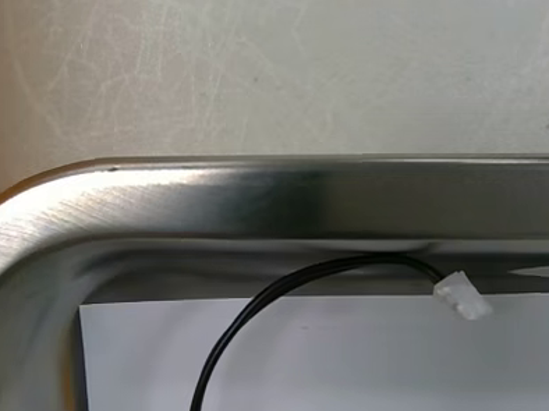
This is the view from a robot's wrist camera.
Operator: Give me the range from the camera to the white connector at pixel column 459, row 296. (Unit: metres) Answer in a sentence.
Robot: From where the picture was taken, the white connector at pixel column 459, row 296 is about 0.112 metres away.
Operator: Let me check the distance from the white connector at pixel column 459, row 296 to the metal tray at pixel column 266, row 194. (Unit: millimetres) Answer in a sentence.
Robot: The distance from the white connector at pixel column 459, row 296 to the metal tray at pixel column 266, row 194 is 54 millimetres.
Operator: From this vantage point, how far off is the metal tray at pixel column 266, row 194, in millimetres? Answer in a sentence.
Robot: From where the picture was taken, the metal tray at pixel column 266, row 194 is about 81 millimetres away.
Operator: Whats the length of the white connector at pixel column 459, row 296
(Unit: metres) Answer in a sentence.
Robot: In the real world, the longest dimension of the white connector at pixel column 459, row 296 is about 0.011 metres.
